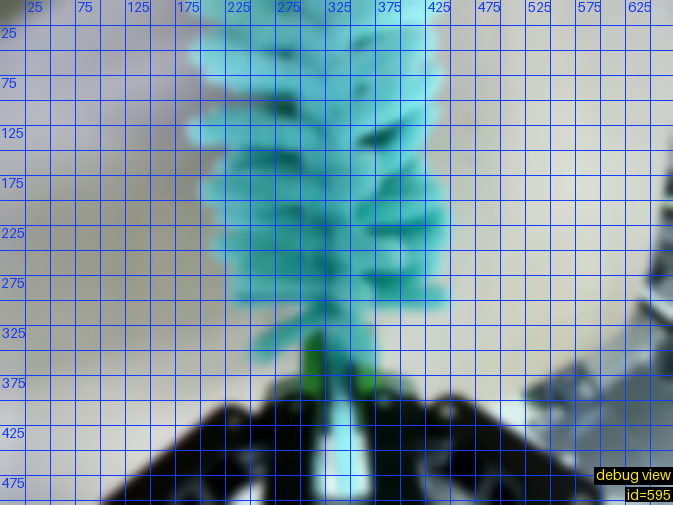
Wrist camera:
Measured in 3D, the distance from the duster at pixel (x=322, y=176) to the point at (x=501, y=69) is 141 millimetres.
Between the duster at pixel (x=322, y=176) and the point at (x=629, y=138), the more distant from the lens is the point at (x=629, y=138).
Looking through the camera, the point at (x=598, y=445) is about 2089 millimetres away.
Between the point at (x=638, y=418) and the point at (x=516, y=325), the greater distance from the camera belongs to the point at (x=638, y=418).
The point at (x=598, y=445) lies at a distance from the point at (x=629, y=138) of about 2876 millimetres.
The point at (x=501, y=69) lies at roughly 181 millimetres from the camera.
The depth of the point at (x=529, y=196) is 227 millimetres.
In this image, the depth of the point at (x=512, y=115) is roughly 196 millimetres.
